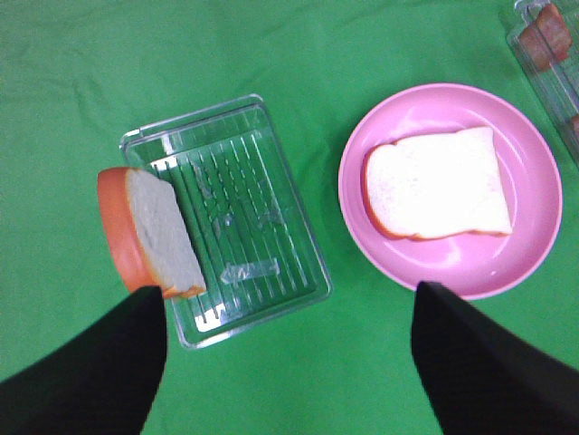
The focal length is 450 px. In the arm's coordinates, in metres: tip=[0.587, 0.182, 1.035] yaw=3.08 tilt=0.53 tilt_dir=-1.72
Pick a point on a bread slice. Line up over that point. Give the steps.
Bread slice: at (432, 186)
Spot straight below the gripper: (264, 283)
Error right in the image: about 0.157 m
Error up in the image: about 0.093 m
Image right, in the arm's axes = (cos(yaw), sin(yaw)) = (cos(3.08), sin(3.08)) = (-0.998, 0.062)
Image up, in the arm's axes = (-sin(yaw), cos(yaw)) = (-0.062, -0.998)
Move = error right * image right + error up * image up = 0.157 * (-0.998, 0.062) + 0.093 * (-0.062, -0.998) = (-0.162, -0.083) m
Target = tip + move = (0.587, 0.182) + (-0.162, -0.083) = (0.425, 0.099) m
Length of the move = sqrt((-0.162)^2 + (-0.083)^2) = 0.182 m
Lined up before moving (within 0.02 m)? 0.182 >= 0.02, so no
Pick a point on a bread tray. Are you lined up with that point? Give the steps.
Bread tray: at (218, 153)
Spot straight below the gripper: (264, 283)
Error right in the image: about -0.048 m
Error up in the image: about 0.126 m
Image right, in the arm's axes = (cos(yaw), sin(yaw)) = (cos(3.08), sin(3.08)) = (-0.998, 0.062)
Image up, in the arm's axes = (-sin(yaw), cos(yaw)) = (-0.062, -0.998)
Move = error right * image right + error up * image up = -0.048 * (-0.998, 0.062) + 0.126 * (-0.062, -0.998) = (0.040, -0.129) m
Target = tip + move = (0.587, 0.182) + (0.040, -0.129) = (0.627, 0.053) m
Length of the move = sqrt(0.040^2 + (-0.129)^2) = 0.135 m
Lined up (within 0.02 m)? 0.135 >= 0.02, so no
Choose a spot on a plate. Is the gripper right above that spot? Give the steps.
Plate: at (479, 266)
Spot straight below the gripper: (264, 283)
Error right in the image: about 0.204 m
Error up in the image: about 0.019 m
Image right, in the arm's axes = (cos(yaw), sin(yaw)) = (cos(3.08), sin(3.08)) = (-0.998, 0.062)
Image up, in the arm's axes = (-sin(yaw), cos(yaw)) = (-0.062, -0.998)
Move = error right * image right + error up * image up = 0.204 * (-0.998, 0.062) + 0.019 * (-0.062, -0.998) = (-0.205, -0.006) m
Target = tip + move = (0.587, 0.182) + (-0.205, -0.006) = (0.382, 0.176) m
Length of the move = sqrt((-0.205)^2 + (-0.006)^2) = 0.205 m
Lined up (within 0.02 m)? 0.205 >= 0.02, so no
